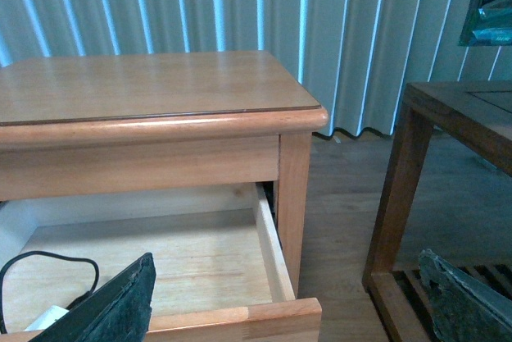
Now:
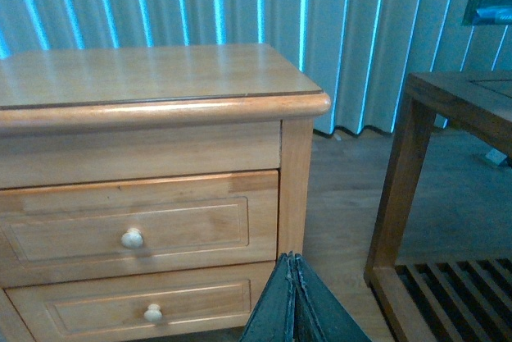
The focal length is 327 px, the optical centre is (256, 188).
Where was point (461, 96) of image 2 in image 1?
[458, 109]
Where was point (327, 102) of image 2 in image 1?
[325, 116]
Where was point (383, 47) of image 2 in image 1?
[383, 49]
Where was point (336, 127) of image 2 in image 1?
[335, 129]
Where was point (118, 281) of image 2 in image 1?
hidden
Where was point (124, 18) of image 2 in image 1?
[124, 21]
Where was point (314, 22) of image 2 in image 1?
[313, 25]
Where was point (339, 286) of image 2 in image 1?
[337, 291]
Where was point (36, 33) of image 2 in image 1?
[36, 35]
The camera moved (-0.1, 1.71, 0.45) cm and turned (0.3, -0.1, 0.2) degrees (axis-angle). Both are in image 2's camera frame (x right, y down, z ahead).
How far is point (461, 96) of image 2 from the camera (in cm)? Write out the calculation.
Same point in image 1: (458, 109)
Lens distortion: small
With the camera's turn undone = (458, 109) rotated by (-0.3, 0.1, -0.2) degrees = (458, 110)
Disparity in y = 110 - 96 = 14 px
Pixels from centre = 110 - 188 = -78 px
Depth = (focal length × move down - pixels from centre × move ahead) / disparity = (327 × 1.71 - (-78) × 0.45) / 14 = (559.17 - (-35.1)) / 14 = 594.27 / 14 = 42.4 cm
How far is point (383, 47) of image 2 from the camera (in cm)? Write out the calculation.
Same point in image 1: (383, 49)
Lens distortion: small
With the camera's turn undone = (383, 49) rotated by (-0.3, 0.1, -0.2) degrees = (383, 50)
Disparity in y = 50 - 47 = 3 px, too small to triangulate
Estimated depth ≈ 138.8 cm
